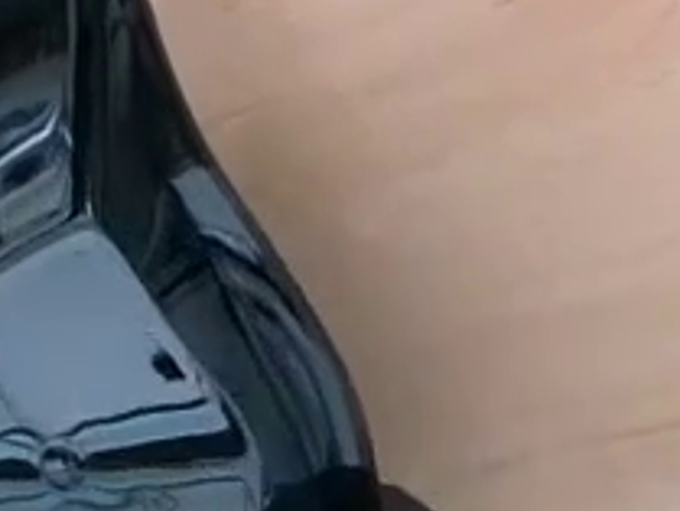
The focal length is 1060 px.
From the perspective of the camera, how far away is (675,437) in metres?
0.11

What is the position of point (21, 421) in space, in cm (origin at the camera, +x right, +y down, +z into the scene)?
(-3.3, 1.7, 10.7)

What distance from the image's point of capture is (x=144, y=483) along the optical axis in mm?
106

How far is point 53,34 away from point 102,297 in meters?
0.03

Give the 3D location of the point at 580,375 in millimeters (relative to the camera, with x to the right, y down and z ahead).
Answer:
(25, 13, 111)

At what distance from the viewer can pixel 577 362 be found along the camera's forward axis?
0.362 ft

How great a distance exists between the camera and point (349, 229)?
0.366ft

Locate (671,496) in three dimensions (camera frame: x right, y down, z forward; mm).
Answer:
(35, 26, 112)

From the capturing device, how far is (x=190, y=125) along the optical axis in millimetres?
99

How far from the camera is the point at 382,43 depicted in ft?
0.35

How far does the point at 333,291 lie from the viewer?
4.46 inches

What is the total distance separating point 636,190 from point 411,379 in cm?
3.0

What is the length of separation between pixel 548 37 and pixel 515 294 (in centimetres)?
2.5

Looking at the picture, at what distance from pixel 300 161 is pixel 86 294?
0.03 metres

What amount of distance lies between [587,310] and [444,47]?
3.0cm

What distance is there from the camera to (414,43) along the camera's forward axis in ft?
0.35

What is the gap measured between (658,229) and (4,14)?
0.07 meters

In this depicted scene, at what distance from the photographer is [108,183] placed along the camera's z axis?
0.10m
